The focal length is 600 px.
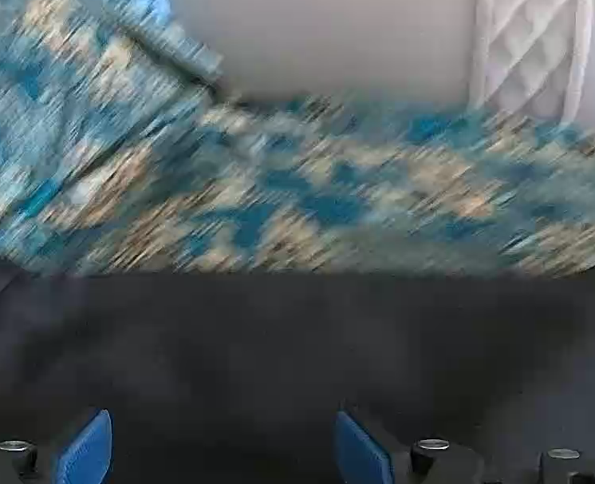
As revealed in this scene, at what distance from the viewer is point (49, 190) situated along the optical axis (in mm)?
320

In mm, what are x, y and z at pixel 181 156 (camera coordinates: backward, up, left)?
(-383, 56, 75)

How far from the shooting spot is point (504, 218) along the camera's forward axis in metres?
0.316

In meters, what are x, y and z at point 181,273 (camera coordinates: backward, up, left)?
(-0.239, -0.013, 0.047)

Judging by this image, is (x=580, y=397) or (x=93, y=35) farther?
(x=93, y=35)

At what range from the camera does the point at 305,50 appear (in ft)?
1.557

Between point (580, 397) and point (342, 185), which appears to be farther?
point (342, 185)

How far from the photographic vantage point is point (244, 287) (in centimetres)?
23.3

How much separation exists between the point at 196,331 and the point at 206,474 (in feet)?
0.203

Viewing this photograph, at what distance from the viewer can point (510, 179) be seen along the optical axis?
0.365 metres

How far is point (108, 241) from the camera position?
11.75 inches

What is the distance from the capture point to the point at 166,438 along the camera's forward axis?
17.1 centimetres

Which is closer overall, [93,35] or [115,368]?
[115,368]

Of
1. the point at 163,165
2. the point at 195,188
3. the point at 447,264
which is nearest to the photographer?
the point at 447,264

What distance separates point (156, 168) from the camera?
379 mm

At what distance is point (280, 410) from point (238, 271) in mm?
74

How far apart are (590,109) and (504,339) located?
1.061 ft

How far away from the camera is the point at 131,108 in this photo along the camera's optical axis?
422mm

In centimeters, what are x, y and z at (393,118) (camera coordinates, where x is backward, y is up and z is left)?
(-45.6, 9.6, -7.6)

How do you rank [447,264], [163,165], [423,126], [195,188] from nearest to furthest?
1. [447,264]
2. [195,188]
3. [163,165]
4. [423,126]

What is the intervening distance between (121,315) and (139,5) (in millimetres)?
328

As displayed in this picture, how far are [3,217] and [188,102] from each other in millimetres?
203

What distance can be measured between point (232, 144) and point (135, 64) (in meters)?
0.125
